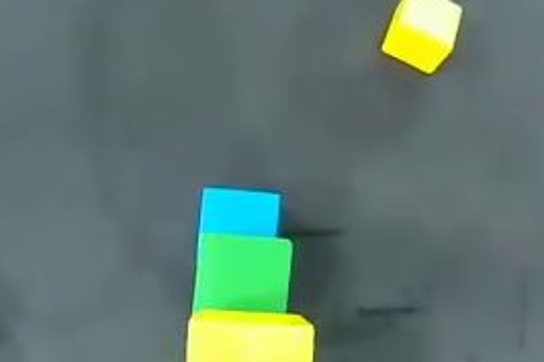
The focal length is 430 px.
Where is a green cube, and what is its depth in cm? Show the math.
Pixel: (244, 270)
Edge pixels: (197, 271), (289, 274)
Apparent size = sqrt((289 - 197)**2 + (274 - 271)**2) = 92 px
True size ~ 2.9 cm
Depth = focal length * true size / apparent size = 430 * 2.9 / 92 = 13.6 cm
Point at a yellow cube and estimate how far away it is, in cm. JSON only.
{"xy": [426, 19], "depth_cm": 17.9}
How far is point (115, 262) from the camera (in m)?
0.192
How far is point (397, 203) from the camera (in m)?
0.198
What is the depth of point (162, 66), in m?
0.204
